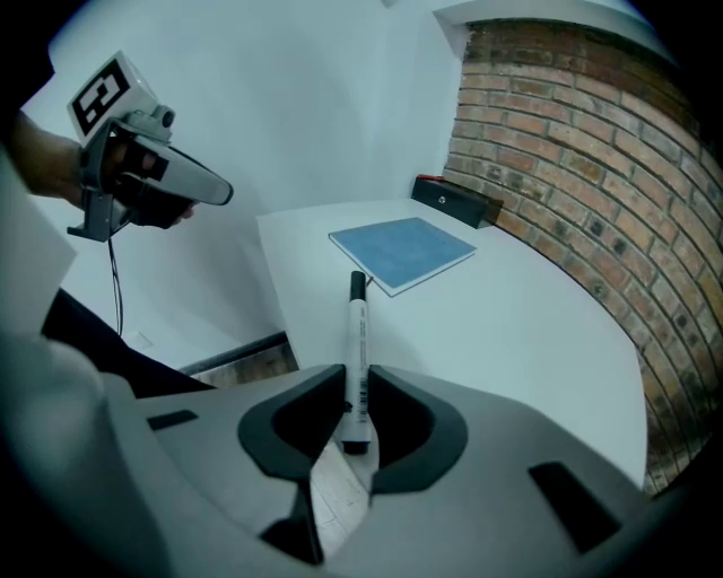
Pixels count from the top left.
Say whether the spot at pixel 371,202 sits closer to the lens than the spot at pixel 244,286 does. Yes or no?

Yes

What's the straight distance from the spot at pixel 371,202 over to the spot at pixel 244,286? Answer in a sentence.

In the real scene, the spot at pixel 371,202 and the spot at pixel 244,286 are separated by 537 mm, point to point.

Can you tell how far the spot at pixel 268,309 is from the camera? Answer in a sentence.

From where the picture was taken, the spot at pixel 268,309 is about 683 mm away.

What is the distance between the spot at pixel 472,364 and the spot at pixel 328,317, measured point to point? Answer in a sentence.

The 3D distance between the spot at pixel 472,364 and the spot at pixel 328,317 comes to 142 mm.

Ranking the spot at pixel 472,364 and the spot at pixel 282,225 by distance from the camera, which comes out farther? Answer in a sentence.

Of the spot at pixel 472,364 and the spot at pixel 282,225, the more distant from the viewpoint is the spot at pixel 282,225.

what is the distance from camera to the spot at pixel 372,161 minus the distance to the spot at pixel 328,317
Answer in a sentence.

Subtracting the depth of the spot at pixel 328,317 from that of the spot at pixel 372,161 gives 332 mm.

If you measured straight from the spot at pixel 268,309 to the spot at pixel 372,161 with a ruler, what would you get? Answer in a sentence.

Taking depth into account, the spot at pixel 268,309 and the spot at pixel 372,161 are 702 mm apart.

